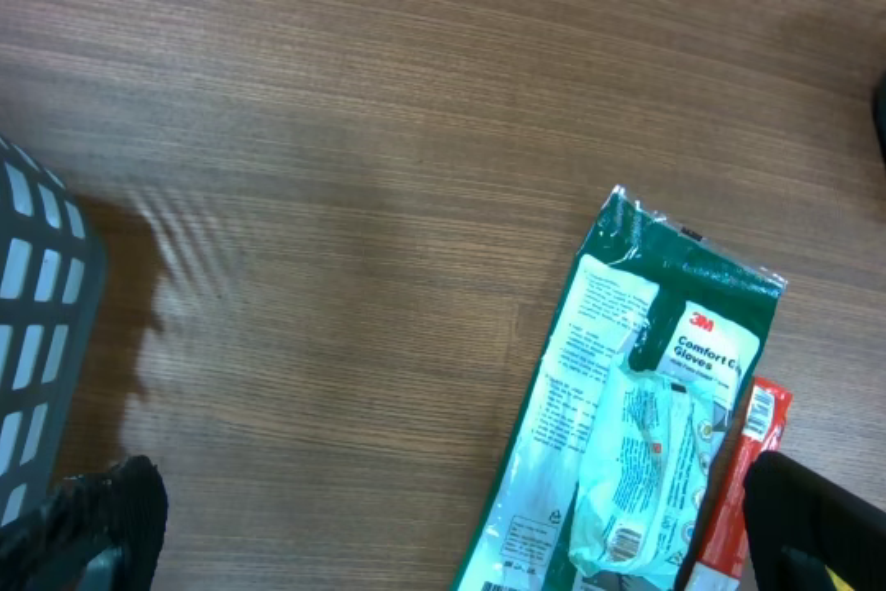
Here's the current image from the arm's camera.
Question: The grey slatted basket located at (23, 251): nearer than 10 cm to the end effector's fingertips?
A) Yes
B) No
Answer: B

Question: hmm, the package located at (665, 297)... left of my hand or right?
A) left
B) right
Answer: B

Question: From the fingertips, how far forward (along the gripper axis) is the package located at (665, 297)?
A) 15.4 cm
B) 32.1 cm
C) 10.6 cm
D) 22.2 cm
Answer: D

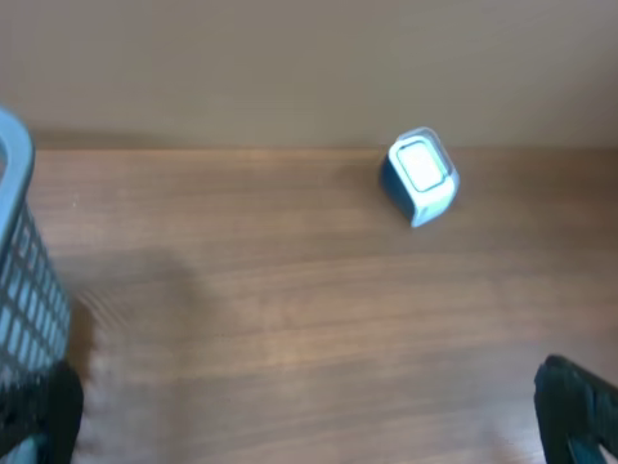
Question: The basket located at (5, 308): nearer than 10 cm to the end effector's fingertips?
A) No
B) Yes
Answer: A

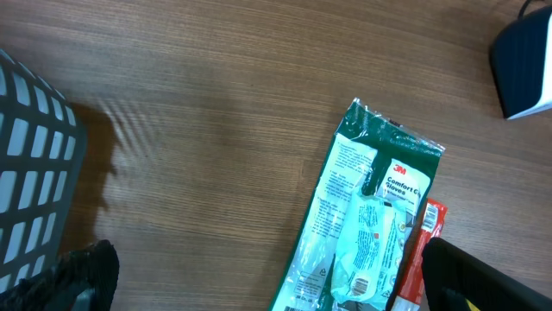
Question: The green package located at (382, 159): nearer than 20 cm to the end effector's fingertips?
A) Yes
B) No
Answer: B

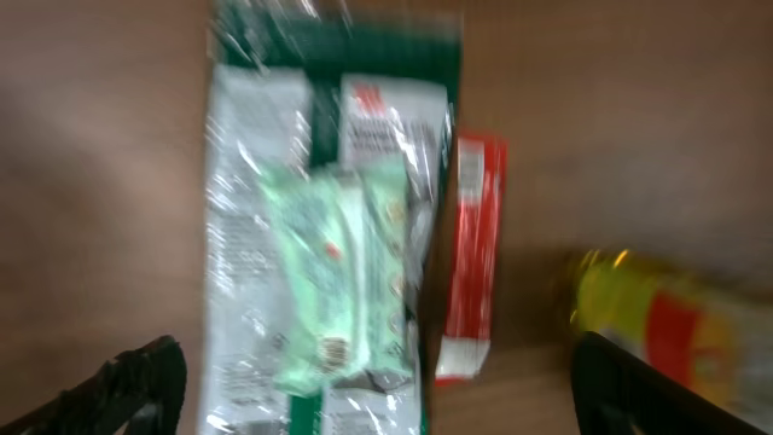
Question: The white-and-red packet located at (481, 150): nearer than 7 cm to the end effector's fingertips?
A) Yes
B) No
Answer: B

